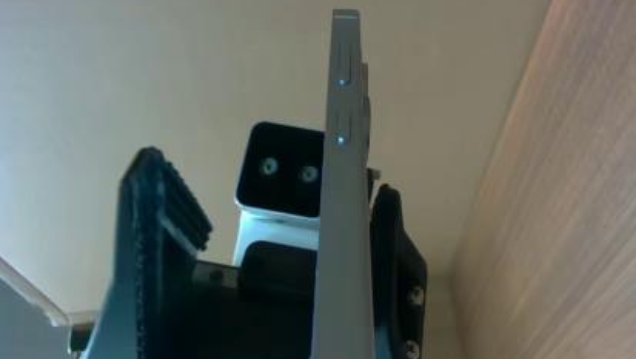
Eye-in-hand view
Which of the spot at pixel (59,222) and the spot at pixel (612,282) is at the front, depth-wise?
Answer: The spot at pixel (612,282), I think.
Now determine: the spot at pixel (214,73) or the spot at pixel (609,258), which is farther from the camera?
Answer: My answer is the spot at pixel (214,73).
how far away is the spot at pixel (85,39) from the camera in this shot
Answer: It's 47.4 cm away.
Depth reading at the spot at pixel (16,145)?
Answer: Roughly 57.5 cm from the viewpoint.
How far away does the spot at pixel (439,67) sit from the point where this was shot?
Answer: Maybe 53.8 cm.
